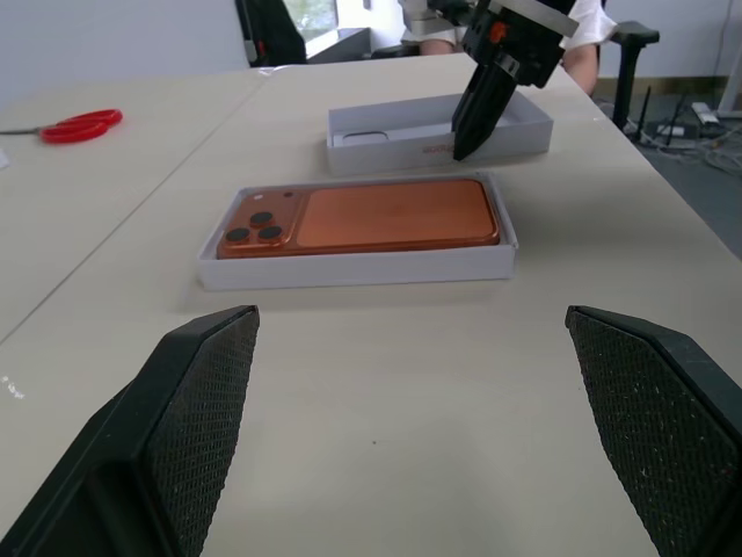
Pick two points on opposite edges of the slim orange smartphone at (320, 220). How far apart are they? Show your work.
Actual size: about 15.7 cm
Edges: (227, 225), (494, 211)
Size in pixels = sqrt((494 - 227)^2 + (225 - 211)^2) = 267 px
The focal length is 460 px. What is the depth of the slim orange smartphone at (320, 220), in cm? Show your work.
Depth = focal length * actual size / size in pixels = 460 * 15.7 / 267 = 27.0 cm
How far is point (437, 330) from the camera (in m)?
0.216
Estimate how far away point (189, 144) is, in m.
0.456
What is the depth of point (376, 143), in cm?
35.5
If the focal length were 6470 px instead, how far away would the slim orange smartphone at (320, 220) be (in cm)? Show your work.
Depth = focal length * actual size / size in pixels = 6470 * 15.7 / 267 = 380.4 cm
